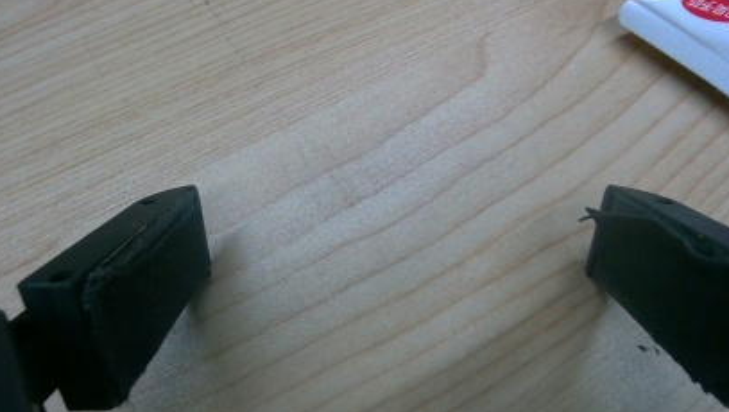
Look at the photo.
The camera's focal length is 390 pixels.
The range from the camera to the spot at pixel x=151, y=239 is 68 mm.
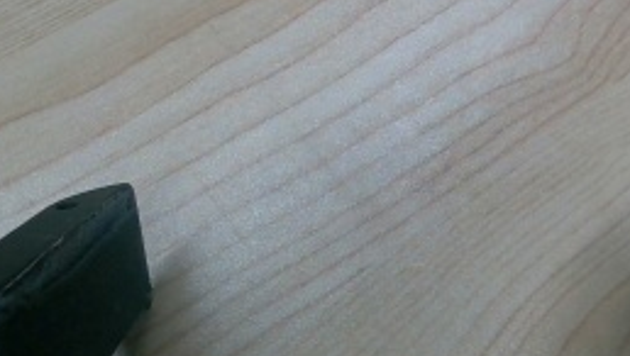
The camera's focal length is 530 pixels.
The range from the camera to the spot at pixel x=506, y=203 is 102 mm.
